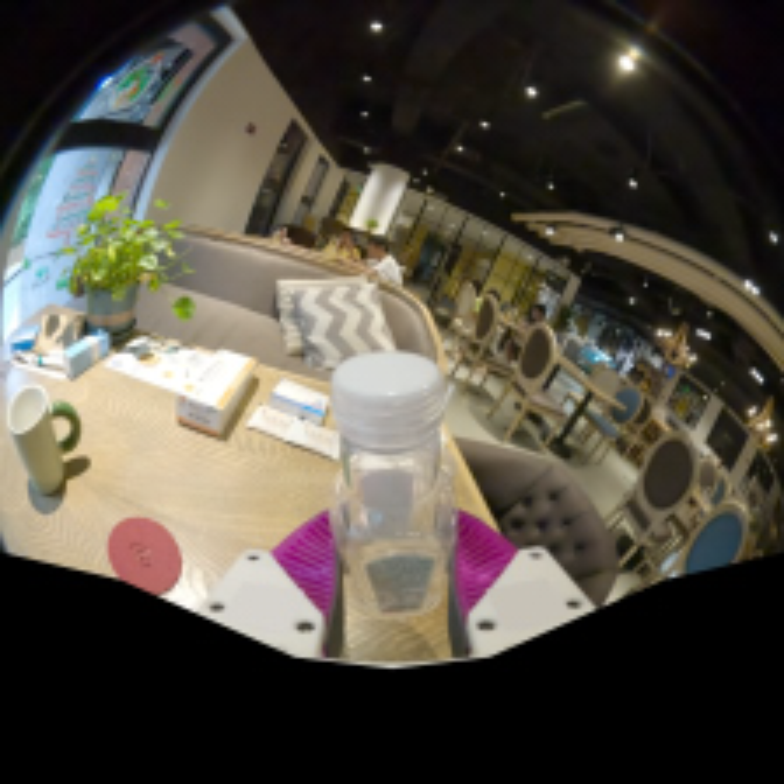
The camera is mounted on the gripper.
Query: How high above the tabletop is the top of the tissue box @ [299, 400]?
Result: 2.2 centimeters.
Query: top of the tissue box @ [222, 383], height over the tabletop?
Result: 5.2 centimeters.
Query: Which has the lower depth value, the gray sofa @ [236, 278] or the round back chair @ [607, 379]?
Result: The gray sofa.
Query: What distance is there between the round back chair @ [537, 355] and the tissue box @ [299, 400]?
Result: 217.2 centimeters.
